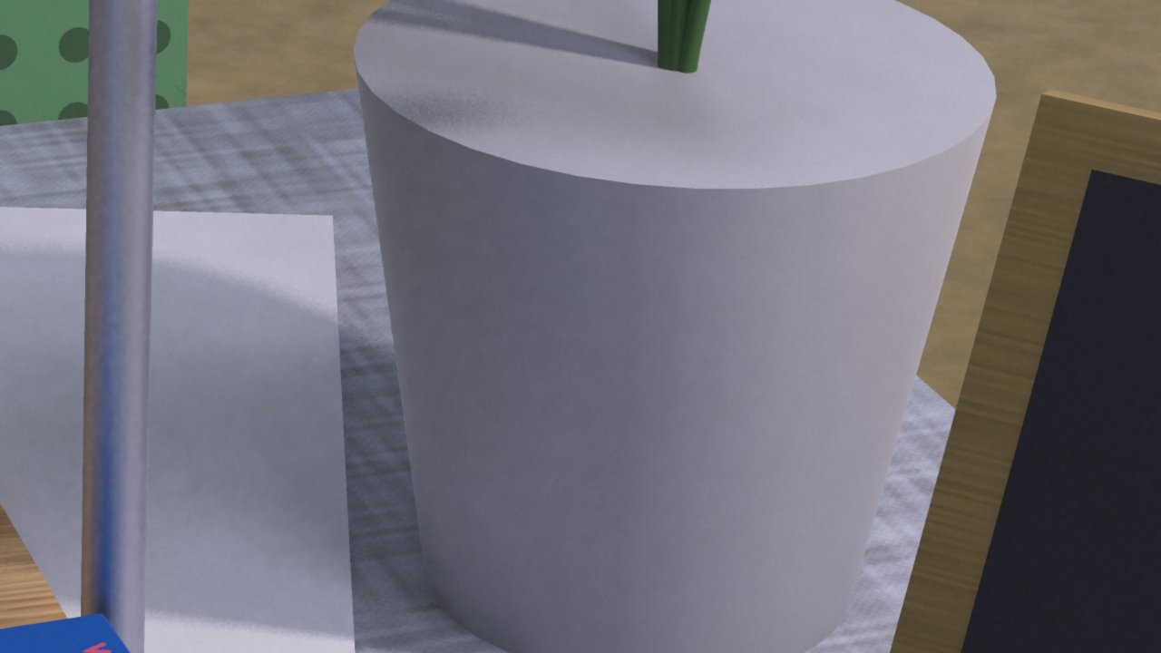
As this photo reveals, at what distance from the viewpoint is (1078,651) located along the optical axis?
0.544 metres

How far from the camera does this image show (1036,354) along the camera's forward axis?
553 millimetres

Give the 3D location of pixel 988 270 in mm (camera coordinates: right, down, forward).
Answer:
(285, -39, 3094)

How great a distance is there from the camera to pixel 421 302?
78.0 cm

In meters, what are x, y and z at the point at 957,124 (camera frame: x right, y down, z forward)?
(0.066, -0.035, 0.772)

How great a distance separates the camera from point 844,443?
2.573 feet

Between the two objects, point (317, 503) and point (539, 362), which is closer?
point (539, 362)

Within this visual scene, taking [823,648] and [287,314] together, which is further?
[287,314]

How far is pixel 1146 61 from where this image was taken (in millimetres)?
3491

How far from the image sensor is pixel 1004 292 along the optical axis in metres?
0.555

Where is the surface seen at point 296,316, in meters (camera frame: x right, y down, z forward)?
(-0.060, -0.002, 0.928)

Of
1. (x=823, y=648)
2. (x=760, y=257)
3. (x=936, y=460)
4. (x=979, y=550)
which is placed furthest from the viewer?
(x=936, y=460)

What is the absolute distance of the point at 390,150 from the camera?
77.0cm

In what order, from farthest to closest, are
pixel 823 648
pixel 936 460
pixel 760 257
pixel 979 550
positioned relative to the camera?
pixel 936 460 > pixel 823 648 > pixel 760 257 > pixel 979 550

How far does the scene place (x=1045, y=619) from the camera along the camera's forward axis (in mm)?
546

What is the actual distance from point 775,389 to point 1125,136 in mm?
218

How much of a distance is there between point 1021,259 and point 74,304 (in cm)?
40.5

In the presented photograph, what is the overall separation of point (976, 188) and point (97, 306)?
8.309ft

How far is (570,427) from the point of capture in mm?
770

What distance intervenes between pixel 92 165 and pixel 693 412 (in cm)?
11.7

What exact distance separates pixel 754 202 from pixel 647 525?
2.71 inches

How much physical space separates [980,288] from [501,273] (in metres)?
2.324
